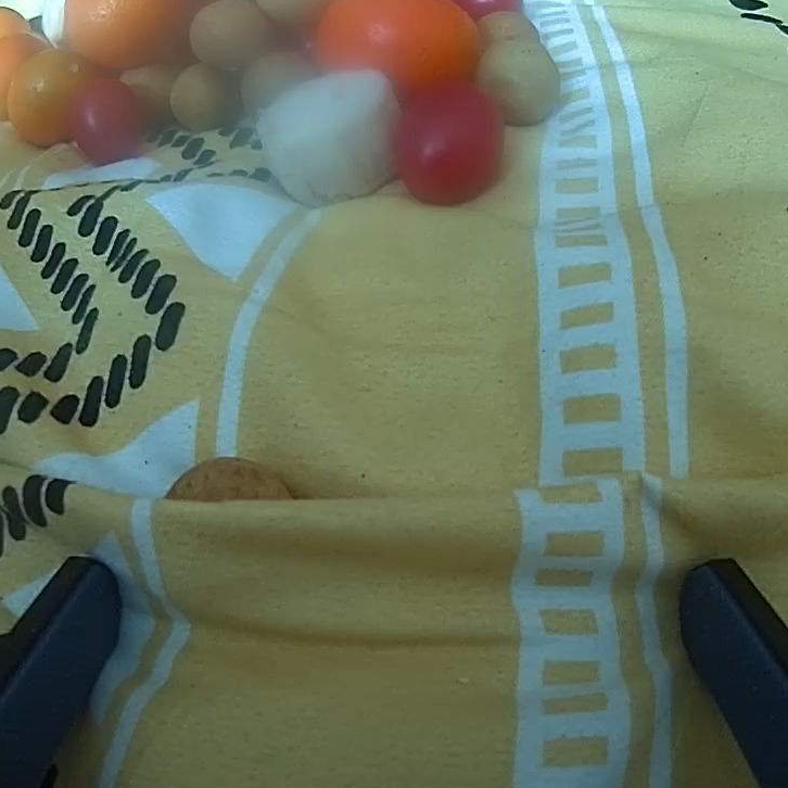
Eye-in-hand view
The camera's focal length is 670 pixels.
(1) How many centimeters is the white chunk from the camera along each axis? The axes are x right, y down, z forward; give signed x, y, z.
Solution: [-1.3, -6.0, 14.9]
